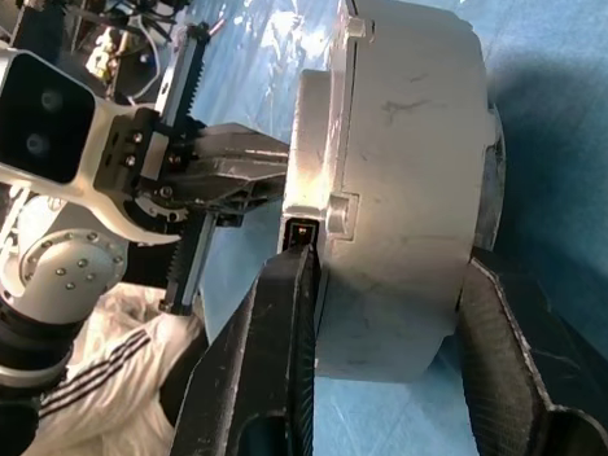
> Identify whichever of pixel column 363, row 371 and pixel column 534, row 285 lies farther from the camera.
pixel column 363, row 371
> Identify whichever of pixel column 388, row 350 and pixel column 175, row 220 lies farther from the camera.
pixel column 175, row 220
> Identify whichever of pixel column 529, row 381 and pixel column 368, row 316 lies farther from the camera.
pixel column 368, row 316
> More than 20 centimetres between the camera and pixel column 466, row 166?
no
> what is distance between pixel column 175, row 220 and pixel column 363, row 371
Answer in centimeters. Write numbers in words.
fourteen centimetres
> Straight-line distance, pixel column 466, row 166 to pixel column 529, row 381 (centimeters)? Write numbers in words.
four centimetres
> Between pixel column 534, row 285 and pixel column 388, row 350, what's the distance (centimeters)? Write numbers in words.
three centimetres
